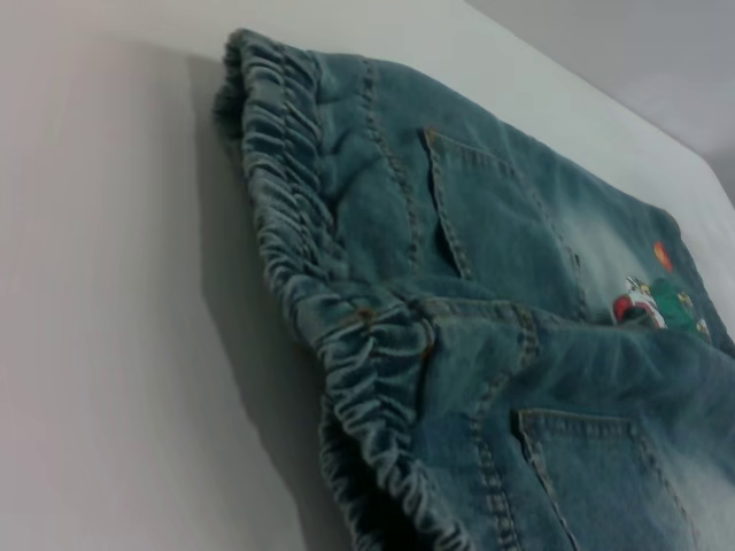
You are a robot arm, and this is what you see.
Work out how far point (456, 188) is from the camera's viewpoint.
A) 14.3 inches
B) 8.1 inches
A
Could you estimate how far point (420, 47) is from the camera?
A) 34.2 inches
B) 17.8 inches
B
Please report the distance between the lens and point (393, 420).
A) 4.3 inches
B) 1.1 inches
C) 8.8 inches
D) 2.1 inches
C
Need depth of point (105, 506) from the camera.
A) 3.3 inches
B) 7.1 inches
B
Camera-to-point (46, 17) range?
A) 9.6 inches
B) 15.4 inches
A
